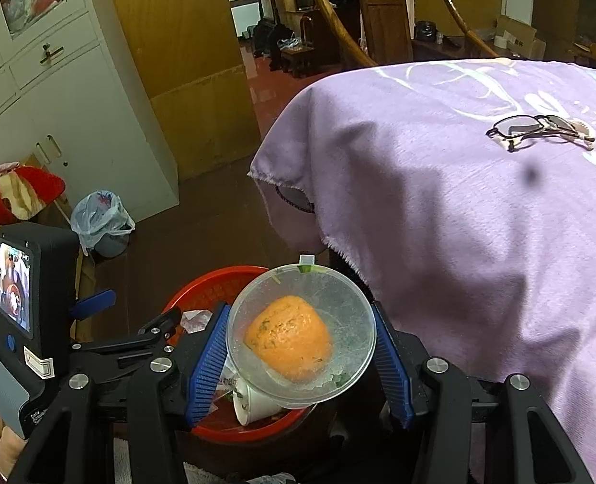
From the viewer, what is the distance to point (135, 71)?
3.484 ft

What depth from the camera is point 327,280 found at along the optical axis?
0.115 metres

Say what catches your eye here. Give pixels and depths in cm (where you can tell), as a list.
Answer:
- basket (208, 286): 36.0 cm
- purple cloth (491, 243): 10.9 cm
- clear plastic bowl (342, 291)

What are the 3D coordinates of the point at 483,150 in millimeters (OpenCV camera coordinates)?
(110, -54, 144)

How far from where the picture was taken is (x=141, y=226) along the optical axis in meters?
1.278

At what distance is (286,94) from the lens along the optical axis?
7.917 feet

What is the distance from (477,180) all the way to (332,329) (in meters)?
0.104

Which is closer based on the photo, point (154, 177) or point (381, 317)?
point (381, 317)

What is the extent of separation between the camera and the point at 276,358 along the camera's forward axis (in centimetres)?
9.9

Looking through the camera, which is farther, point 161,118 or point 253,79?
point 253,79

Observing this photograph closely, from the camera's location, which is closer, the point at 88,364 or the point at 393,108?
the point at 88,364

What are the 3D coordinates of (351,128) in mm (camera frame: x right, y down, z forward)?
(35, -75, 182)

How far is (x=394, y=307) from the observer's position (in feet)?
0.569

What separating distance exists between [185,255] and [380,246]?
1084 millimetres

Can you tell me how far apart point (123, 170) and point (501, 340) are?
1355 millimetres

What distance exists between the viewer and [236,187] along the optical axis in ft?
4.588

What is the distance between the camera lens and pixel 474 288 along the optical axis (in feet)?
0.364

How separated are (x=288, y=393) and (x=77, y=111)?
123.9cm
